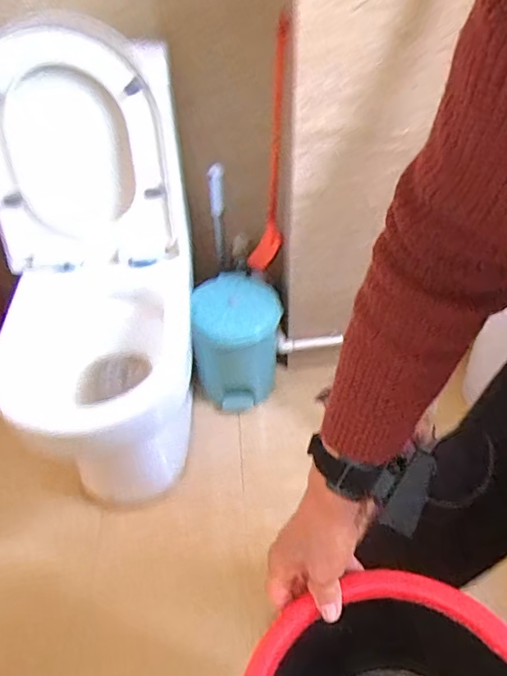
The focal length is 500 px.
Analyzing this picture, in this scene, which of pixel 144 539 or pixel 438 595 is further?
pixel 144 539

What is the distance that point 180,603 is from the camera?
0.904m

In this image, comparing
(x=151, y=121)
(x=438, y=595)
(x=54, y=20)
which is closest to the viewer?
(x=438, y=595)

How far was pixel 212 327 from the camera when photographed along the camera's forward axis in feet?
3.445

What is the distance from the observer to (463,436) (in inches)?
23.43

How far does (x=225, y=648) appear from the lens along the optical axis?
2.802 ft

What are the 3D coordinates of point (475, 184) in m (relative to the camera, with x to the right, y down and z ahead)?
(0.111, -0.077, 0.251)

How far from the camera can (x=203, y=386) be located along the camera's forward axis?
1116 mm

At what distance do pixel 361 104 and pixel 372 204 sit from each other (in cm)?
19.8

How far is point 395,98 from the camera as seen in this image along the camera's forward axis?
0.847 m

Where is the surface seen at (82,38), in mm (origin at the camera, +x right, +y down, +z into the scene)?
(-253, -444, 743)

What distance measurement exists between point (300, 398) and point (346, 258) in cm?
35.8

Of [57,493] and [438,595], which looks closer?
[438,595]

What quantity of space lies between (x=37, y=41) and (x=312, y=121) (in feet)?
1.428

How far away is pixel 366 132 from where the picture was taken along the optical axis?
2.899 feet

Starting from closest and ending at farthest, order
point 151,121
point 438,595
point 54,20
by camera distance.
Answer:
1. point 438,595
2. point 54,20
3. point 151,121

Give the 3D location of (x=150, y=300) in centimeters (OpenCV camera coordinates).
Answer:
(-19.7, -7.1, 95.8)

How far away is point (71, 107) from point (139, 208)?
193mm

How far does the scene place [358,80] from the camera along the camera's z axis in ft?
2.695

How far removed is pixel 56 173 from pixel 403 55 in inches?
23.72

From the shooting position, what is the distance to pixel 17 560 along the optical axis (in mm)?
917

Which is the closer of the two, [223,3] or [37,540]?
[37,540]

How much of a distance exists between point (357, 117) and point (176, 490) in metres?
0.792
